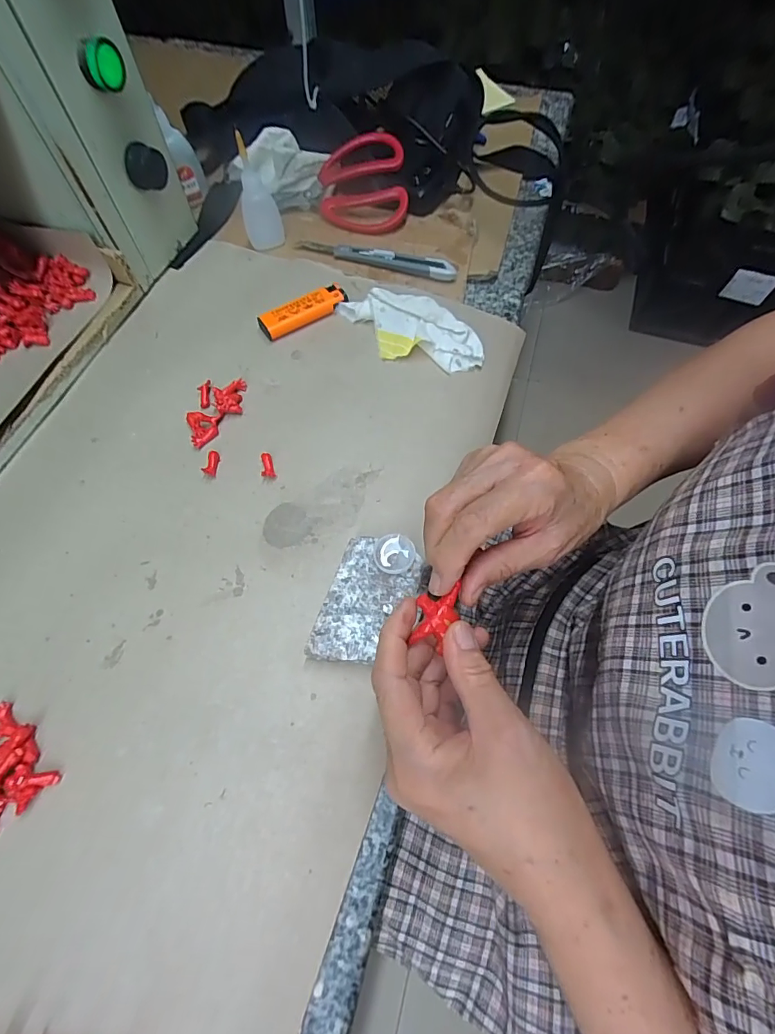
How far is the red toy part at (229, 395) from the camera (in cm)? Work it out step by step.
Opposite edges: (237, 379), (237, 415)
Physical size: about 2.8 cm
Apparent size = 415 - 379 = 36 px
Focal length: about 460 px
Distance = focal length * physical size / apparent size = 460 * 2.8 / 36 = 35.8 cm
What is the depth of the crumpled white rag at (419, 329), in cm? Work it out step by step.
Opposite edges: (337, 311), (481, 343)
Physical size: about 12.5 cm
Apparent size = sqrt((481 - 337)^2 + (343 - 311)^2) = 148 px
Distance = focal length * physical size / apparent size = 460 * 12.5 / 148 = 38.9 cm
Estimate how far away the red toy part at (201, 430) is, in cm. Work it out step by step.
Opposite edges: (198, 411), (198, 450)
Physical size: about 3.1 cm
Apparent size = 450 - 411 = 39 px
Distance = focal length * physical size / apparent size = 460 * 3.1 / 39 = 36.6 cm
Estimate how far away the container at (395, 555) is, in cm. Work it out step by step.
Opposite edges: (374, 554), (417, 555)
Physical size: about 2.8 cm
Apparent size = sqrt((417 - 374)^2 + (555 - 554)^2) = 43 px
Distance = focal length * physical size / apparent size = 460 * 2.8 / 43 = 30.0 cm
